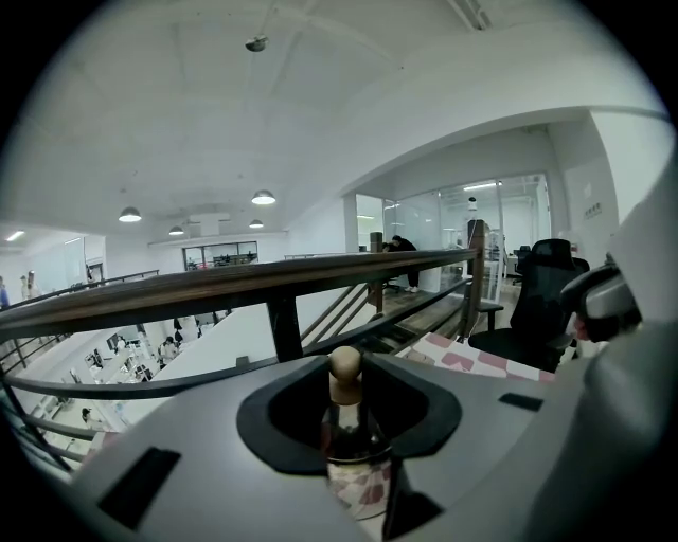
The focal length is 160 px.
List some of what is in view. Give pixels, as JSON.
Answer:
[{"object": "black office chair", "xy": [546, 291]}]

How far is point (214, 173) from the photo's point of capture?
9.292 feet

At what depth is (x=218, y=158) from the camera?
2.462 meters

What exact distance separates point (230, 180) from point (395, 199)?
4364 mm

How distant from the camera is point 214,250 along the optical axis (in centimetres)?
493.8

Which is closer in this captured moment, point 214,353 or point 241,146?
point 214,353

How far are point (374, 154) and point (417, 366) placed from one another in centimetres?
251.5

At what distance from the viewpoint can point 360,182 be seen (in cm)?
243.6

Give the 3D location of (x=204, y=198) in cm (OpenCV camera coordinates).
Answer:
(-410.2, -228.2, 365.9)

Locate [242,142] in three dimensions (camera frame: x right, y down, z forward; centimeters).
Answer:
(-192.6, -256.0, 226.3)

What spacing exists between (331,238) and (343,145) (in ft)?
6.251

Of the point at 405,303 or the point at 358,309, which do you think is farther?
the point at 405,303

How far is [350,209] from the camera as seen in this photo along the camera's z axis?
3142 mm

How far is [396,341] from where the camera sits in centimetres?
212.5

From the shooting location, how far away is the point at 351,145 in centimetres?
215.3

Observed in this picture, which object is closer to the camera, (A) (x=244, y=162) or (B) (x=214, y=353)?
(B) (x=214, y=353)

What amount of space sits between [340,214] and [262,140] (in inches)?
86.24

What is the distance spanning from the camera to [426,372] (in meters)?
0.063
